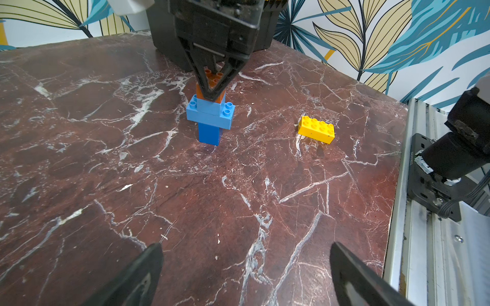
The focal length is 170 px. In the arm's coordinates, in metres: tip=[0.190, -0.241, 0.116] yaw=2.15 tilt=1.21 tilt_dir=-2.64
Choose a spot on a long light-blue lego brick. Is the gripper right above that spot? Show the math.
Long light-blue lego brick: pixel (222, 121)
Spot straight below the gripper: (224, 279)
Offset right in the picture ≈ -0.021 m
Offset up in the picture ≈ 0.164 m
Picture right, in the arm's axes = (cos(yaw), sin(yaw)) = (cos(2.15), sin(2.15)) = (-0.547, 0.837)
Picture up, in the arm's axes = (-sin(yaw), cos(yaw)) = (-0.837, -0.547)
Move = offset right * picture right + offset up * picture up = -0.021 * (-0.547, 0.837) + 0.164 * (-0.837, -0.547) = (-0.126, -0.107) m
Target = tip + move = (0.190, -0.241) + (-0.126, -0.107) = (0.064, -0.348) m
Length of the move = sqrt((-0.126)^2 + (-0.107)^2) = 0.165 m
Lined up (within 0.02 m)? 0.165 >= 0.02, so no
